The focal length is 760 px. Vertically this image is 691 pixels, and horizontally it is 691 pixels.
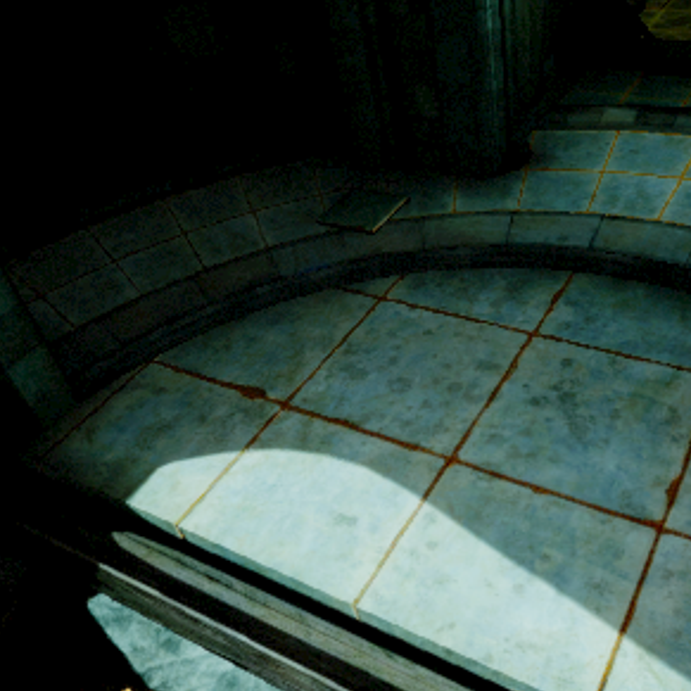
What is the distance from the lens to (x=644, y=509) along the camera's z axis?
5048 millimetres

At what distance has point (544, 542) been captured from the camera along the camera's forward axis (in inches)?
198

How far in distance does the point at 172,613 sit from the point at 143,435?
5.29 feet

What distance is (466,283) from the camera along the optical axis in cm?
748

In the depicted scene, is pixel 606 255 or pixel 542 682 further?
pixel 606 255

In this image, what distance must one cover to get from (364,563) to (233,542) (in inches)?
39.8

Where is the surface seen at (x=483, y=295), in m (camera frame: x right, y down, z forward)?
(1.36, -0.48, 7.28)

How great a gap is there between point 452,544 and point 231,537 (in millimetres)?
1627

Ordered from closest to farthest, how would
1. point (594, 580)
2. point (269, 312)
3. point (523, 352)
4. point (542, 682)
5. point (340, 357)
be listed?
point (542, 682)
point (594, 580)
point (523, 352)
point (340, 357)
point (269, 312)

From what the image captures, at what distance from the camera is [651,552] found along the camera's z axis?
15.7 ft

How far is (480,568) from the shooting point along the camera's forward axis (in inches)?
196

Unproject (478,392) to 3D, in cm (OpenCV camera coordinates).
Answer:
(113, 40, 626)

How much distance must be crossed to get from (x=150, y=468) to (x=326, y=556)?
183 cm

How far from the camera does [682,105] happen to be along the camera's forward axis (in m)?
9.51

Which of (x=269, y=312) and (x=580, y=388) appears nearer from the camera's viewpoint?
(x=580, y=388)

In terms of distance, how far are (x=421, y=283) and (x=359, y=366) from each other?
1.31m

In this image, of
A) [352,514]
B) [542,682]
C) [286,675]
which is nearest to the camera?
[542,682]

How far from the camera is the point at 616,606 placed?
4554 millimetres

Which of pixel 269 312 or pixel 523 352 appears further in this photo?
pixel 269 312

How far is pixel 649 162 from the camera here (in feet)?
27.9

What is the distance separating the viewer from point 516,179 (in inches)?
345

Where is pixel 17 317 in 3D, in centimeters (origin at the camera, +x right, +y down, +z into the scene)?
(-260, -22, 646)

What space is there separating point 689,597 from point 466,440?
2.00 m
